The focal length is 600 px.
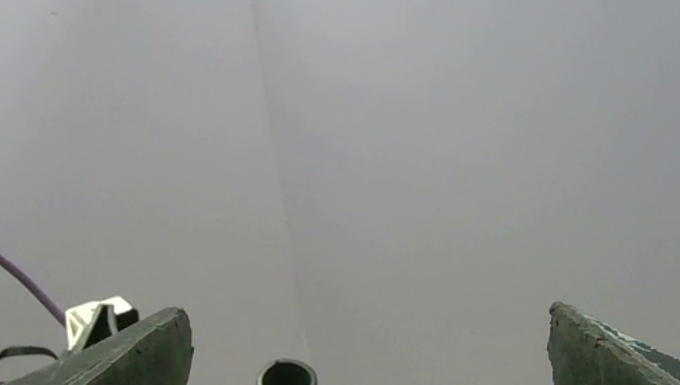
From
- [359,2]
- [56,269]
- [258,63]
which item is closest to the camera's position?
[56,269]

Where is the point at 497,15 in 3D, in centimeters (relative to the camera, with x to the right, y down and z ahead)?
(16.9, -18.7, 65.0)

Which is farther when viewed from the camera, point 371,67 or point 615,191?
point 371,67

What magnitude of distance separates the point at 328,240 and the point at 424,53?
308 millimetres

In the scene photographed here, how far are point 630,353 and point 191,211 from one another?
0.776 m

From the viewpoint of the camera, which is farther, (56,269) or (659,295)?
(56,269)

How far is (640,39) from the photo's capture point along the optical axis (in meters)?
0.550

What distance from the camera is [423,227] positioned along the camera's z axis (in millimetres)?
761

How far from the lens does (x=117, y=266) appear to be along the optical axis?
763 millimetres

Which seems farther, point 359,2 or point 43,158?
point 359,2

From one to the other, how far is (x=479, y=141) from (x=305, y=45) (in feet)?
1.011

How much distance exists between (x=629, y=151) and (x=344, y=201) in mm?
396

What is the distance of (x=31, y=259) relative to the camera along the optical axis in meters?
0.697

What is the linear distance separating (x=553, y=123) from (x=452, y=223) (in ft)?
0.575

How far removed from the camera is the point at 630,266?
57.9 centimetres

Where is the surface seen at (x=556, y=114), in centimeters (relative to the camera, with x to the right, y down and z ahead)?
(22.3, -8.0, 61.7)

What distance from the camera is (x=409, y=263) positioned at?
784mm

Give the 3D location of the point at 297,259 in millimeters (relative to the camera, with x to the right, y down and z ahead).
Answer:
(-66, 107, 945)

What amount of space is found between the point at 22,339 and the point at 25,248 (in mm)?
103

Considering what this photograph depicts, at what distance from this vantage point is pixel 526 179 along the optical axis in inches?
25.59

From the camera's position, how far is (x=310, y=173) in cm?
89.4

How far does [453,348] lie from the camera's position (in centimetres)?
75.3

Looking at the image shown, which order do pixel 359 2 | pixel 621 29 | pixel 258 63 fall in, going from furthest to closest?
pixel 258 63
pixel 359 2
pixel 621 29
